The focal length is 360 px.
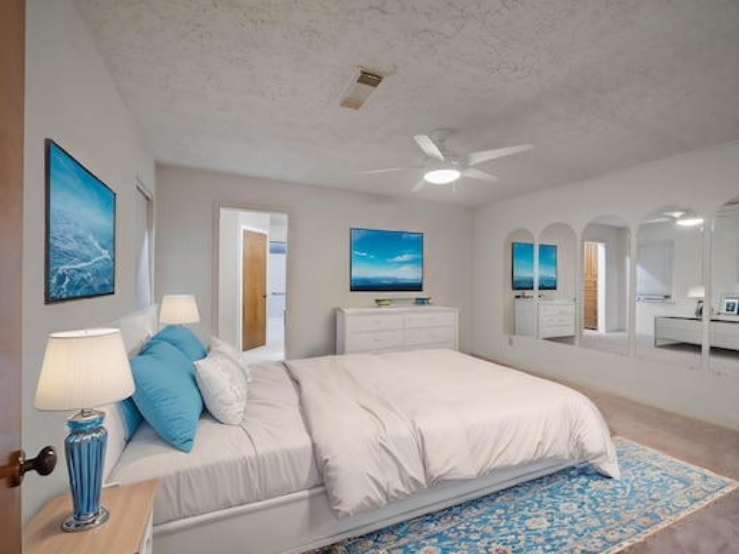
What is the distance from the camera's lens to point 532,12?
162 cm

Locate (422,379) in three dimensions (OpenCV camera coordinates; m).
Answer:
(0.39, 0.75, 2.63)

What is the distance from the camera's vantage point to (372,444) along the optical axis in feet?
5.65

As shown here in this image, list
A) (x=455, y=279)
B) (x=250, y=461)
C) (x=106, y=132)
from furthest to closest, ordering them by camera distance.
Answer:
(x=455, y=279)
(x=106, y=132)
(x=250, y=461)

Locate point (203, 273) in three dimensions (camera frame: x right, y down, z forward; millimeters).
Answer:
(-1957, -39, 4260)

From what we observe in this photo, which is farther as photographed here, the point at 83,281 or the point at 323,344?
the point at 323,344

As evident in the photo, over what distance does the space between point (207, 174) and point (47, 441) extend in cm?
351

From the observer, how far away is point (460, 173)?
290cm

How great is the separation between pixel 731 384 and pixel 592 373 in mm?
1225

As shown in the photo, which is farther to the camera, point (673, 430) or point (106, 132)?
point (673, 430)

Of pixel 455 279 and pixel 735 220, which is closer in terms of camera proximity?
pixel 735 220

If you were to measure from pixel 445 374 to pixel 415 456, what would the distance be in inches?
40.7

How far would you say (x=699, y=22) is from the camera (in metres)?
1.65

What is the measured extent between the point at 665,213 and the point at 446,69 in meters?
3.34

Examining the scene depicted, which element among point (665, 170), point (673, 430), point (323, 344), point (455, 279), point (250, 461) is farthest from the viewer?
point (455, 279)

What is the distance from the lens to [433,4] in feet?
5.20

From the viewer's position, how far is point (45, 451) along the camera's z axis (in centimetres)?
68

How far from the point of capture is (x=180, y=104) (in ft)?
8.42

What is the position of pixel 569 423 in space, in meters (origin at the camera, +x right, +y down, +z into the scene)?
(1.22, 0.89, 2.16)

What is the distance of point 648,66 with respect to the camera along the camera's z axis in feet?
6.53

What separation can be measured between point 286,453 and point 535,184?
429cm

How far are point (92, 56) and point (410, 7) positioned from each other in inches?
63.0

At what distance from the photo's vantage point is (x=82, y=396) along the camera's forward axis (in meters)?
1.06
